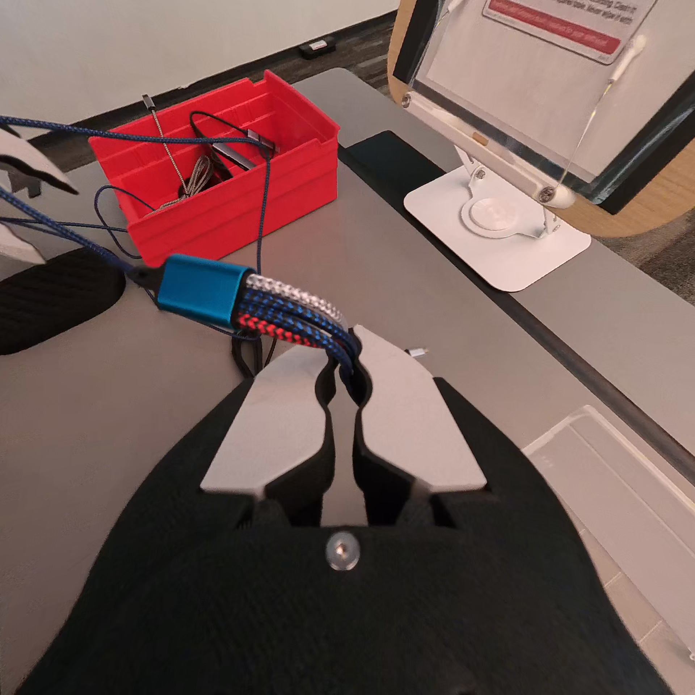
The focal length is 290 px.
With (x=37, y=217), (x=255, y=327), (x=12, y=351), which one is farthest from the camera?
(x=12, y=351)

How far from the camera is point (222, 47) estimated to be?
2.130 meters

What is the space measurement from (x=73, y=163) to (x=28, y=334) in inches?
92.12

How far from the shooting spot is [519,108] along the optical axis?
25.0 cm

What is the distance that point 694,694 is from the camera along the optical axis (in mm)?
206

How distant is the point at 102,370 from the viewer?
0.356 metres

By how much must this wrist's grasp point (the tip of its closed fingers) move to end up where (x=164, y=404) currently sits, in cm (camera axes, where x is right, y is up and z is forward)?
(-20.7, -7.2, 18.6)

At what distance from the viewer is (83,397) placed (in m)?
0.341

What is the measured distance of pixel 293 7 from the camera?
216.8 cm

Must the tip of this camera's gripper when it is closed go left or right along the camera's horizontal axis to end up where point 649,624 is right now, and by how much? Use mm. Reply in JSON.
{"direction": "right", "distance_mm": 233}

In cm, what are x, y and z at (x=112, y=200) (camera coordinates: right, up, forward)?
(-40.4, 25.2, 50.1)

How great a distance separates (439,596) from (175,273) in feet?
0.300

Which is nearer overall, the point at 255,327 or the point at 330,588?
the point at 330,588

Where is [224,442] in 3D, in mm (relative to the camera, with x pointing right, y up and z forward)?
(-31, -24, 74)

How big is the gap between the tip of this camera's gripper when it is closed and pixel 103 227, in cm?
50.1

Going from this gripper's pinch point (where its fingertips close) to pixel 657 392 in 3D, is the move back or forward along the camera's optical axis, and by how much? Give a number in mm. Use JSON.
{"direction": "forward", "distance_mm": 155}

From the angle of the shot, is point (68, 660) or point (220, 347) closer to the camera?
point (68, 660)

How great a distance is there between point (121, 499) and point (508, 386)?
0.413 metres

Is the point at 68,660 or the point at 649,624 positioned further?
the point at 649,624

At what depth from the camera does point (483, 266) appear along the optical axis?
1.249ft

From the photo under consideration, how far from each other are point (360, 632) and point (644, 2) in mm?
346

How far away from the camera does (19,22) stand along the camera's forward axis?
162.3 centimetres

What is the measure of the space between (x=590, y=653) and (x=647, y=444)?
0.353m

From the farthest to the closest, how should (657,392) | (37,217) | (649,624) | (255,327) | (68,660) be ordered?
(657,392)
(649,624)
(37,217)
(255,327)
(68,660)

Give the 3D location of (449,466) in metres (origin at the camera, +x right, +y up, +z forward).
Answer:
(0.024, -0.028, 0.068)

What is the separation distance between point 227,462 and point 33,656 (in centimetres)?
36.6

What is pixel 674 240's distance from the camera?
1.271m
